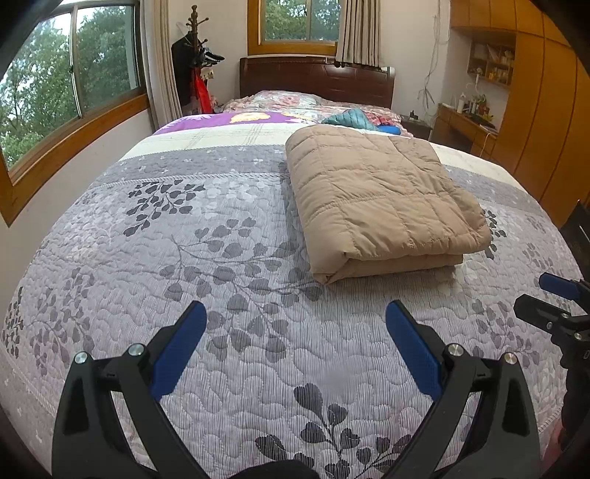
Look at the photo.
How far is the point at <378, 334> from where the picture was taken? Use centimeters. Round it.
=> 21 cm.
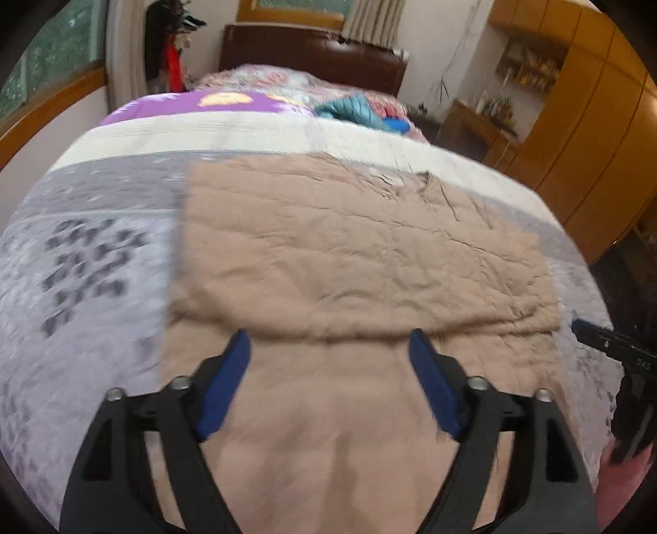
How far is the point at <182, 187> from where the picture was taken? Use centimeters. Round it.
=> 27 cm.
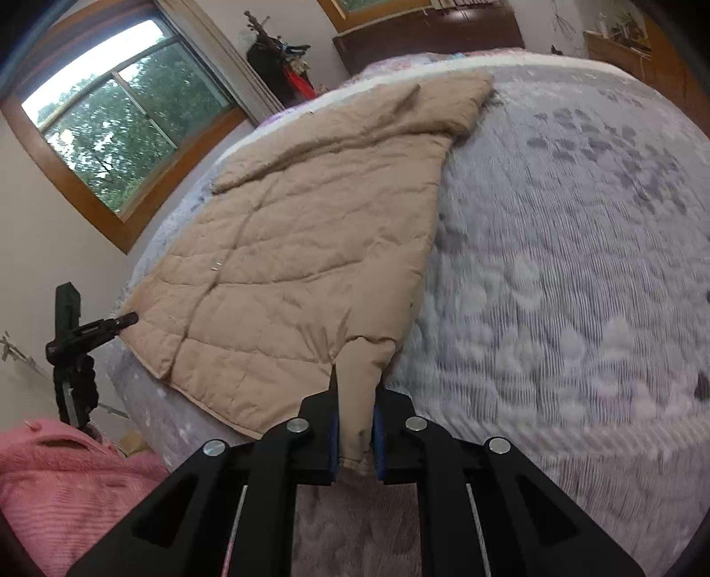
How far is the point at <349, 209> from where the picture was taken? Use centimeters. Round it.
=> 23 cm.
